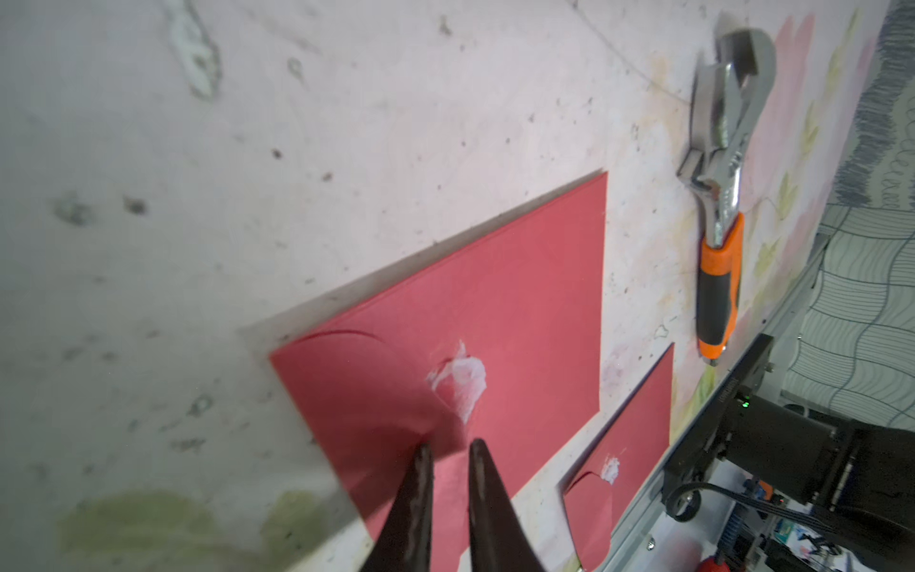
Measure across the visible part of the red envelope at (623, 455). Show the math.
Real span ≈ 11.7 cm
Edge pixels: (574, 545), (672, 366)
Apparent span = √((672 − 574)² + (545 − 366)²) = 204 px
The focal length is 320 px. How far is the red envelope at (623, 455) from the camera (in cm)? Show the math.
Depth = focal length × real span ÷ apparent span = 320 × 11.7 ÷ 204 = 18.4 cm
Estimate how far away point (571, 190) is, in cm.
10.3
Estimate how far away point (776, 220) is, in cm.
25.4
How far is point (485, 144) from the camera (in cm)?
8.0
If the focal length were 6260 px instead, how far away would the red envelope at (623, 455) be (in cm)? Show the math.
Depth = focal length × real span ÷ apparent span = 6260 × 11.7 ÷ 204 = 359.0 cm
